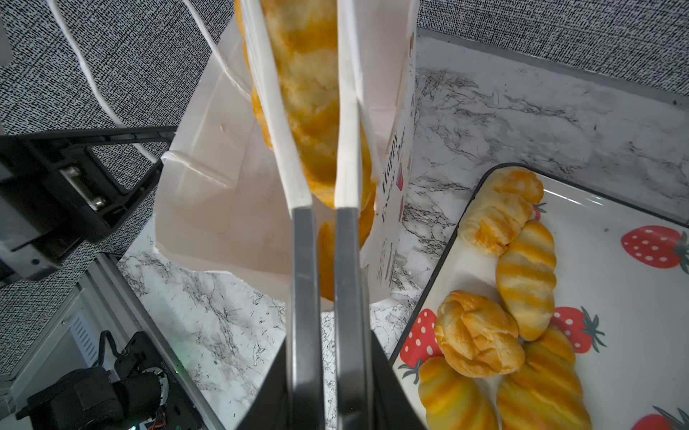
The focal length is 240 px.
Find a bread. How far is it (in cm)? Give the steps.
Pixel: (477, 332)
Edge pixels: (437, 342), (516, 323)
Size in the image = √((516 − 437)² + (342 − 323)²) = 81 px
Actual size ≈ 8.8 cm
Distance from the camera = focal length × actual size / size in the image = 240 × 8.8 / 81 = 26.1 cm
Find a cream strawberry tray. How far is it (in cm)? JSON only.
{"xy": [599, 275], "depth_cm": 28.8}
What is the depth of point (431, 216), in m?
0.363
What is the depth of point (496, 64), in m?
0.405
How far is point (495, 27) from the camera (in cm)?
41.6
